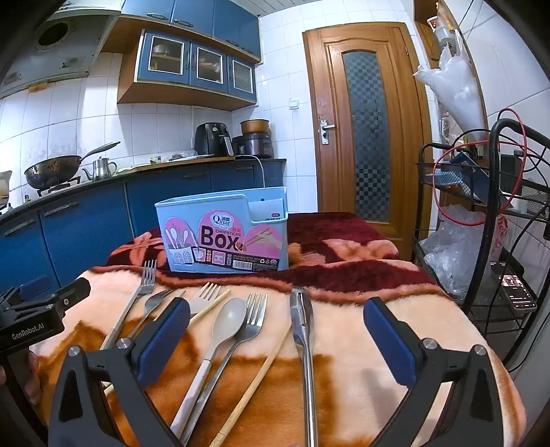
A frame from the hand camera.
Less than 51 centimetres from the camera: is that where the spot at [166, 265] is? yes
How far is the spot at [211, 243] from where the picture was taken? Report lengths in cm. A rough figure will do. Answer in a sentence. The camera sees the spot at [211, 243] at a depth of 27 centimetres.
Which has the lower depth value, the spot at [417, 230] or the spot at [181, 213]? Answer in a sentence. Checking the spot at [417, 230] against the spot at [181, 213], the one with less depth is the spot at [181, 213].
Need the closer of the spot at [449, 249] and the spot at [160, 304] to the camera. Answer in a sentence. Looking at the spot at [449, 249] and the spot at [160, 304], the camera sits closer to the spot at [160, 304].
